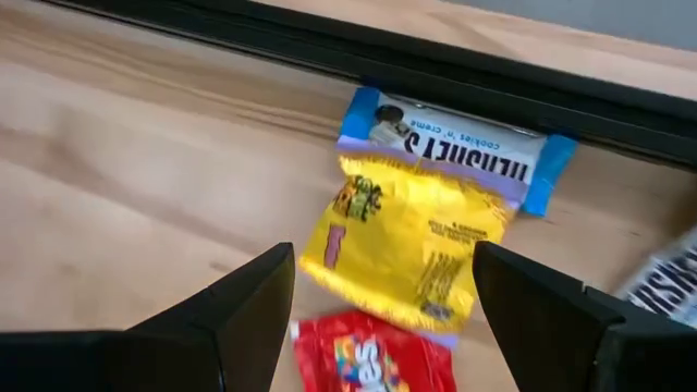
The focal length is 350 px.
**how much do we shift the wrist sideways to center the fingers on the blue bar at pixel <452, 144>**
29 mm to the right to line up with the blue bar at pixel <452, 144>.

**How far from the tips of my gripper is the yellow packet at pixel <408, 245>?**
Something like 37 mm.

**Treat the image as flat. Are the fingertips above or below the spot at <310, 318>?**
The fingertips appear above the spot at <310, 318> in the image.

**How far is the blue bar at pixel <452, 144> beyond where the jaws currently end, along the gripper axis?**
The blue bar at pixel <452, 144>: 48 mm.

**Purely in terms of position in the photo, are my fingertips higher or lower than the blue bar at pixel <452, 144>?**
In the photo, the fingertips appear lower than the blue bar at pixel <452, 144>.

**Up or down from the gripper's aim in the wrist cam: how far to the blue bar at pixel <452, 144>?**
Target offset 24 mm up.

